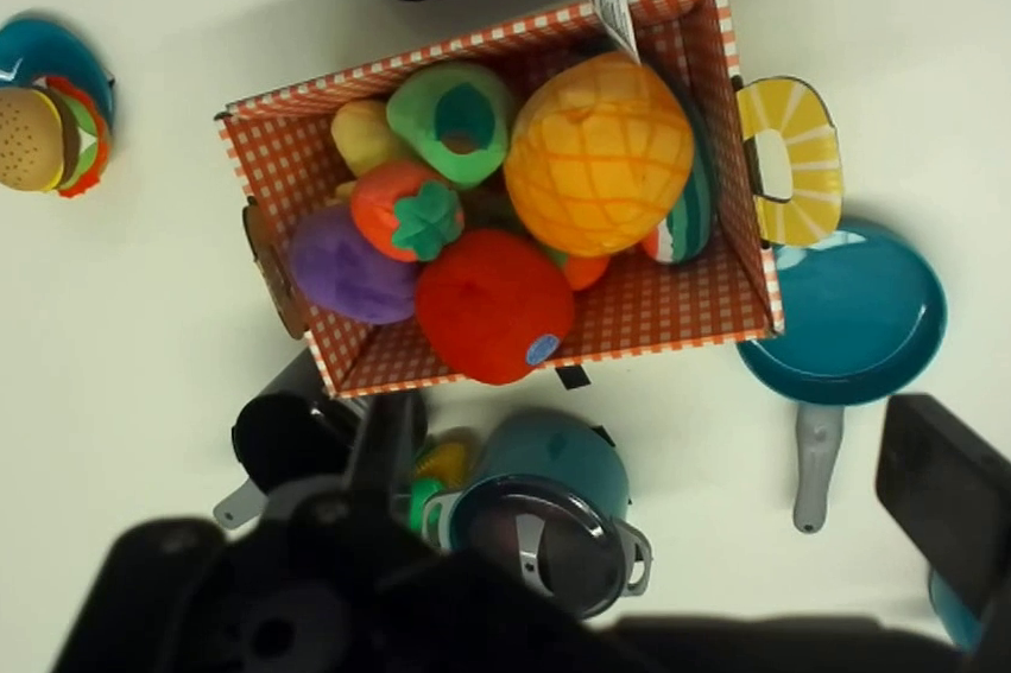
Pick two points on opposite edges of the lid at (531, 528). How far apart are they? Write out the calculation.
Physical span ≈ 11.1 cm
Opposite edges: (469, 491), (624, 583)
Span in the image = √((624 − 469)² + (583 − 491)²) = 180 px
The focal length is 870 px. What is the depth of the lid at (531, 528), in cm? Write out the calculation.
Distance from the camera = focal length × physical span / span in the image = 870 × 11.1 / 180 = 53.6 cm
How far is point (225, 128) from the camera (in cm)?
47.0
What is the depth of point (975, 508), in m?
0.129
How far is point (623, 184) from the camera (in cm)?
38.7
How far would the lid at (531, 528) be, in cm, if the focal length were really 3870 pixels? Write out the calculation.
Distance from the camera = focal length × physical span / span in the image = 3870 × 11.1 / 180 = 238.7 cm
